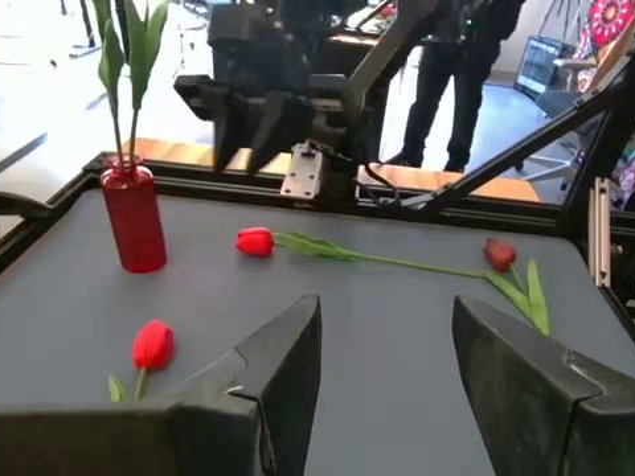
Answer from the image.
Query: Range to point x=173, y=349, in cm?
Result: The depth is 42.4 cm.
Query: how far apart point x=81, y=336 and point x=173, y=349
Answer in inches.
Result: Approximately 3.6 in.
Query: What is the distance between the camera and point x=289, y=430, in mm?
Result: The depth is 72 mm.
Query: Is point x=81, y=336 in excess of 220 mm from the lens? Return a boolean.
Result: True
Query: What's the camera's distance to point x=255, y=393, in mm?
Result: 61 mm, roughly.
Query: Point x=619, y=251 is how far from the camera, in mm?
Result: I'd estimate 631 mm.
